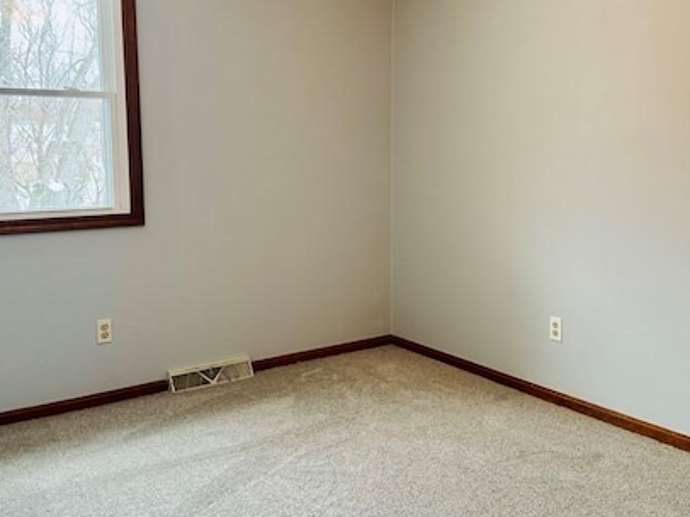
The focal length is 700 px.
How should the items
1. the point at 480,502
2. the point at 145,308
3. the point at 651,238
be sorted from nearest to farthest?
the point at 480,502 → the point at 651,238 → the point at 145,308

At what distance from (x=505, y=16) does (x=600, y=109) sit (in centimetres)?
74

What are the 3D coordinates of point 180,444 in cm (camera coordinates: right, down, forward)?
(-69, 78, 296)

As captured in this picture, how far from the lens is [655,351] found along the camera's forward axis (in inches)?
118

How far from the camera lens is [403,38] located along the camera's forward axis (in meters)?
4.07

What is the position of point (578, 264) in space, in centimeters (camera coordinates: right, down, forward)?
(109, 3, 327)

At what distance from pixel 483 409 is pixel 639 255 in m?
1.01

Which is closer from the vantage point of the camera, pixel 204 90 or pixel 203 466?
pixel 203 466

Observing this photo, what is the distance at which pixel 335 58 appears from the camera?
394 cm

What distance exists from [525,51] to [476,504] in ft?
6.95

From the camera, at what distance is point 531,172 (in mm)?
3430

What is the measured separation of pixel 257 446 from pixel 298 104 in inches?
73.7

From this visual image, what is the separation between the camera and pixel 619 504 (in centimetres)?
246

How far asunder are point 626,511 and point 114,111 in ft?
8.91

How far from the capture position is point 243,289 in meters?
3.80

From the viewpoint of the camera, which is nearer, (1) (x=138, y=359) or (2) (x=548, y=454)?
(2) (x=548, y=454)

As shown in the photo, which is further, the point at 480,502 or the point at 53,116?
the point at 53,116

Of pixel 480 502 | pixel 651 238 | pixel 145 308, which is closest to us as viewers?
pixel 480 502

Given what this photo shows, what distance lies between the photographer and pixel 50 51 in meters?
3.11

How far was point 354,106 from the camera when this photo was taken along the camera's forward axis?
4.06 m

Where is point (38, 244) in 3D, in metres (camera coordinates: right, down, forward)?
(-1.40, -0.07, 3.17)

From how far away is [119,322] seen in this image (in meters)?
3.44

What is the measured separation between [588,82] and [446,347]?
5.56 feet
